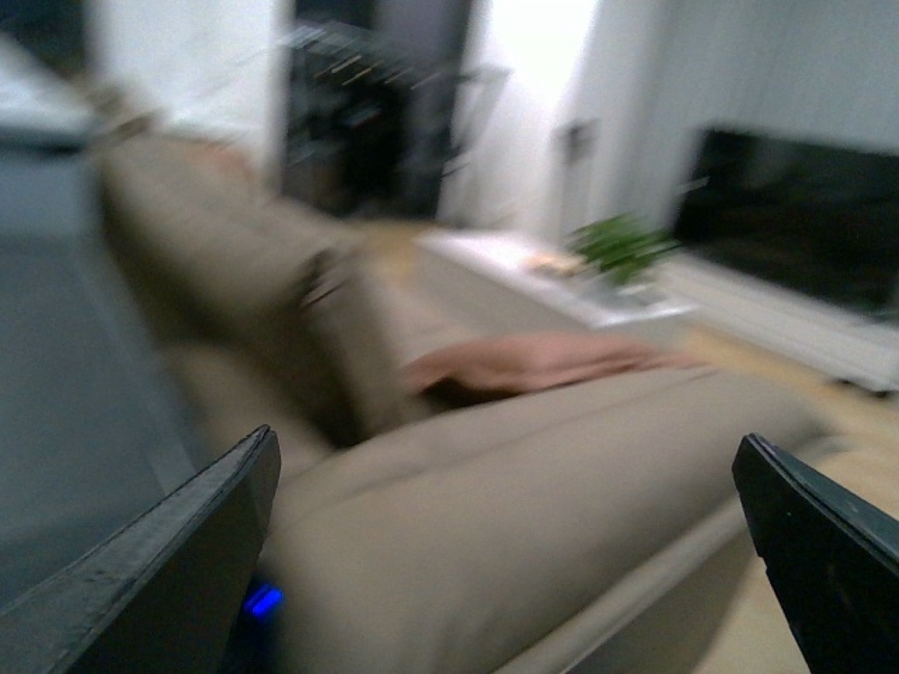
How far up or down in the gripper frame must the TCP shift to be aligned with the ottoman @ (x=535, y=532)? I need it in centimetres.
28.8 cm down
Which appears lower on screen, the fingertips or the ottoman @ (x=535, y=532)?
the ottoman @ (x=535, y=532)
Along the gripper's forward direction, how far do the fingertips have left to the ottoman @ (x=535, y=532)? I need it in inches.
9.3 in
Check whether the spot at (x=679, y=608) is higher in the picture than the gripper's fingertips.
no
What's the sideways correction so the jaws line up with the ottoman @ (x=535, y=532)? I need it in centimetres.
6.0 cm right
